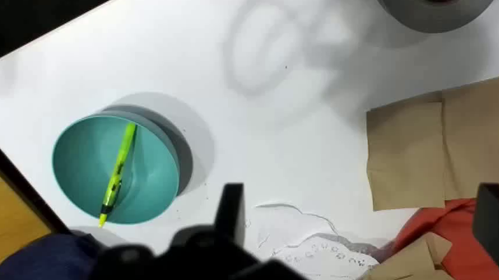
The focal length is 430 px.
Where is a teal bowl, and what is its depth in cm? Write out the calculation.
Position in the image: (86, 145)
Edge pixels: (53, 166), (178, 166)
Apparent size = 178 - 53 = 125 px
Actual size ≈ 17.2 cm
Distance from the camera = focal length · actual size / apparent size = 430 · 17.2 / 125 = 59.2 cm
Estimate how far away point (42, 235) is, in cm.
69.0
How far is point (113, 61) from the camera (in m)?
0.575
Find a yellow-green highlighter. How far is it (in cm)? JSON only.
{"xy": [115, 180], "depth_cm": 62.6}
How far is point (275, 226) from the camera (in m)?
0.708
